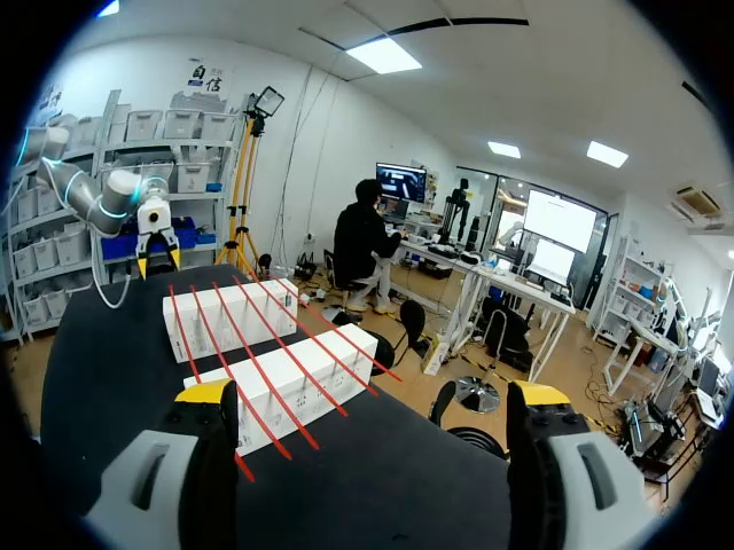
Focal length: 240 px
(1) Between the spot at (438, 325) and the spot at (499, 197), which is nearer the lens?
Solution: the spot at (438, 325)
(2) Could you estimate how far the spot at (364, 356) is from the camera in cm?
Solution: 35 centimeters
(3) What's the camera depth reading for the spot at (322, 189) in cm?
Solution: 293 centimeters
(4) What is the depth value of the spot at (329, 301) in cm?
Solution: 234 centimeters
(5) Find the real distance, not the image one, between the spot at (329, 301) and the spot at (322, 189). I need it in cm.
Solution: 153 centimeters
